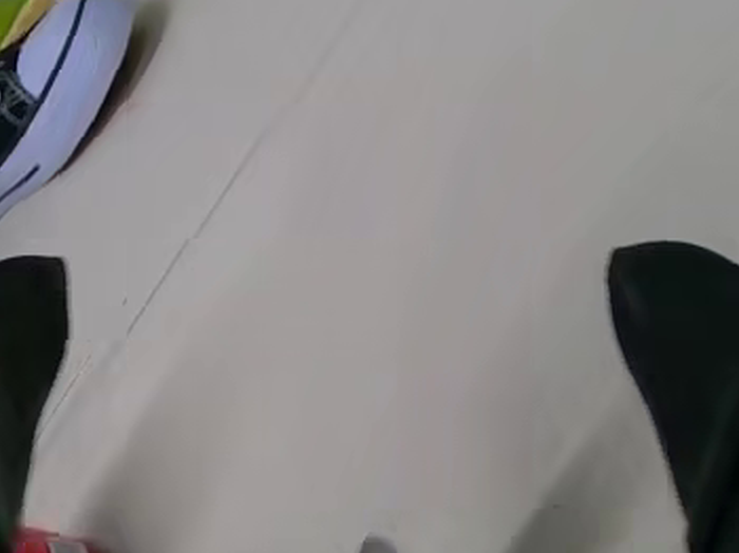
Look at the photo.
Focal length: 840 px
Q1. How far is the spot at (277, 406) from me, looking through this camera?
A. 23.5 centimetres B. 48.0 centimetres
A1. A

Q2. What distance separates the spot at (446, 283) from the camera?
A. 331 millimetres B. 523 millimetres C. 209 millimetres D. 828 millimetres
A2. C

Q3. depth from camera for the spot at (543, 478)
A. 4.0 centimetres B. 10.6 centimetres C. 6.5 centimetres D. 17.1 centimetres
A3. D

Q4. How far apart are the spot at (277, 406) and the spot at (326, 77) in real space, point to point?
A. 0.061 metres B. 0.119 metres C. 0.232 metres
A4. B

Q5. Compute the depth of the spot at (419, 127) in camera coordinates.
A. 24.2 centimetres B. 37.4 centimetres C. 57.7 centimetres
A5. A

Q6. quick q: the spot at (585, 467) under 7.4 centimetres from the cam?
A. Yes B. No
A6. B

